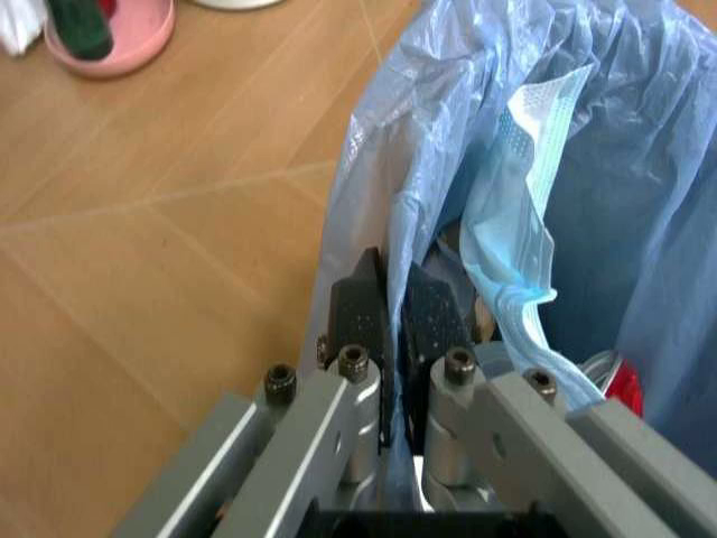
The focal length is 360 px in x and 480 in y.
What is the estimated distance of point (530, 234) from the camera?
0.537ft

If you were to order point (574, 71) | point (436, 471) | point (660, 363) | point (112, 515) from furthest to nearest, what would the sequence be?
point (112, 515), point (660, 363), point (574, 71), point (436, 471)

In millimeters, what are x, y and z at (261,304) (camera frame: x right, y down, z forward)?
(-119, 32, 457)

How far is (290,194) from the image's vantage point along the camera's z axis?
519 millimetres

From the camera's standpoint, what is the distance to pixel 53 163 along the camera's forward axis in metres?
0.518

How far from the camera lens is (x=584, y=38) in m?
0.160

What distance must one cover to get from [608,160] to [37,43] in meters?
0.811

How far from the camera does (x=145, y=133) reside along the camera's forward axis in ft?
1.793

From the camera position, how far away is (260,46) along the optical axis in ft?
2.051

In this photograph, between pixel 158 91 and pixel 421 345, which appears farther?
pixel 158 91

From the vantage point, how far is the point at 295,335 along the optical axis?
44.4cm

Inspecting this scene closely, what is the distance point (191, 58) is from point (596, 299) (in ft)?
2.091

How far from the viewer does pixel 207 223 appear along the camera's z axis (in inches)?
19.56

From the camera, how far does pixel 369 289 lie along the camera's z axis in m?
0.114

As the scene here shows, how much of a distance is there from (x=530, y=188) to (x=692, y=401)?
13.3 cm

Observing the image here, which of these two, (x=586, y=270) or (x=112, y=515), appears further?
(x=112, y=515)

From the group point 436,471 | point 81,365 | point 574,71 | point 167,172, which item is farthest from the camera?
point 167,172

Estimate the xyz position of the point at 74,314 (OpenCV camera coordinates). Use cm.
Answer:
(-34.5, 4.0, 44.2)

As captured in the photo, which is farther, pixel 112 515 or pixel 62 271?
pixel 62 271

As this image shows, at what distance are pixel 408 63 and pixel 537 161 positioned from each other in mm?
69

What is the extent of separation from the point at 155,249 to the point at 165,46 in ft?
0.997

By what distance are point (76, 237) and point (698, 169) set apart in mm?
618

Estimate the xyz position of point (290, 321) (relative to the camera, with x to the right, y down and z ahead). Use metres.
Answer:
(-0.081, 0.047, 0.450)
